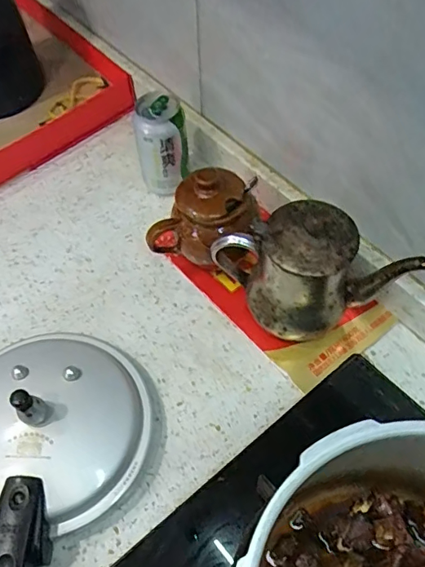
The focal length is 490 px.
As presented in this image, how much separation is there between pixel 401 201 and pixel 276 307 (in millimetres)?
158

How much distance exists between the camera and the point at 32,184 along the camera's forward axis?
2.298ft

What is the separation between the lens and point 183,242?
61.4cm

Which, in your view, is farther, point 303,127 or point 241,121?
point 241,121

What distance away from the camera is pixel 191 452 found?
19.23 inches

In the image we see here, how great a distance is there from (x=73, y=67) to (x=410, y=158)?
589mm

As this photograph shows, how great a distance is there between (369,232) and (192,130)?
287 millimetres

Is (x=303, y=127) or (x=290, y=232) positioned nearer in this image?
(x=290, y=232)

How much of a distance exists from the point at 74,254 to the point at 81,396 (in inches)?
8.50

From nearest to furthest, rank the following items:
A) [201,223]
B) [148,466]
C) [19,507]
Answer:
[19,507] → [148,466] → [201,223]

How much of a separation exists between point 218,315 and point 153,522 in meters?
0.25

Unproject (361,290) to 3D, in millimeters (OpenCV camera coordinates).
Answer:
(152, 10, 517)

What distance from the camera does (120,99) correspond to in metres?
0.77

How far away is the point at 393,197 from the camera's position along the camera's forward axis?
0.52 meters

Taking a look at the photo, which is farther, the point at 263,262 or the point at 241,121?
the point at 241,121

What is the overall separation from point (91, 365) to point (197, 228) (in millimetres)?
193

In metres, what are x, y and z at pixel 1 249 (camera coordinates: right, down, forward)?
(-0.276, -0.043, 0.640)

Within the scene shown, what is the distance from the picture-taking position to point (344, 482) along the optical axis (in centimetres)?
38.3

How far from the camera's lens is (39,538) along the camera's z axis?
410mm

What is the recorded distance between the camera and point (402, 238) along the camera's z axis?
541 mm

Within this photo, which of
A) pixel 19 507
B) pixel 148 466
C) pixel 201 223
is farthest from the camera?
pixel 201 223

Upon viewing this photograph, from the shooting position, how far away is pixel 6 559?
15.28 inches

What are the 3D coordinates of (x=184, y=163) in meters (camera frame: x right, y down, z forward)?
(-0.040, -0.159, 0.704)
